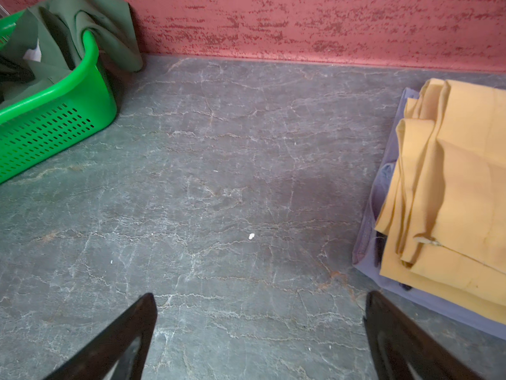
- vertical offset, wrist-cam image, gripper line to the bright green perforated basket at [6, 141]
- Estimate: 0.4 inches up.
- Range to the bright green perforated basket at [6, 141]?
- 11.2 inches or so.
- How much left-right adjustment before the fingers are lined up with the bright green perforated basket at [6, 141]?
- My estimate is 13.3 inches to the left.
